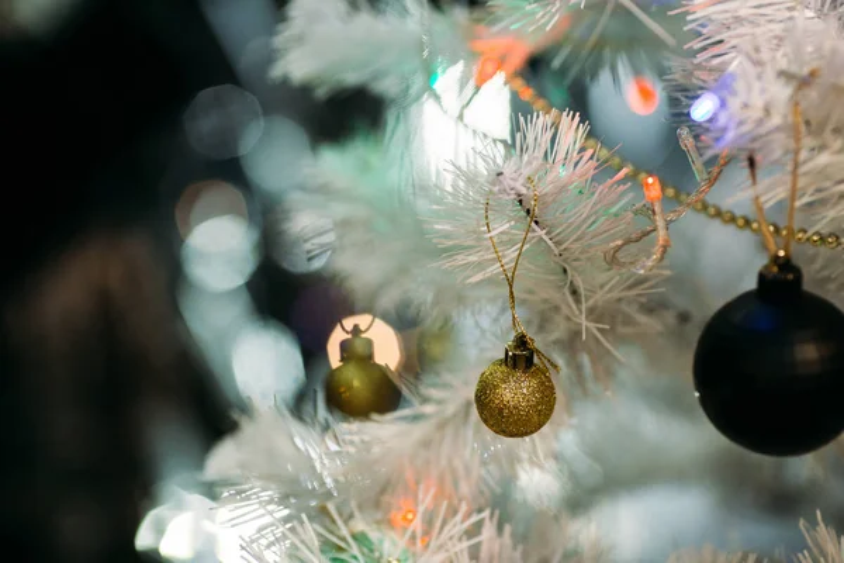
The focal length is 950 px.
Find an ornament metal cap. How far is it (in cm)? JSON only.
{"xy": [779, 279], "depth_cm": 29.9}
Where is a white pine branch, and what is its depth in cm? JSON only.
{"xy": [553, 237], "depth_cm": 36.5}
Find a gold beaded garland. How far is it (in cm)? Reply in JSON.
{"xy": [668, 189], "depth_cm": 39.6}
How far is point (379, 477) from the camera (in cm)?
41.3
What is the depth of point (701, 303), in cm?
46.3
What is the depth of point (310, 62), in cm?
49.3
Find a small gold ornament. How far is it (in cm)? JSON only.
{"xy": [518, 372], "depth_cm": 36.2}
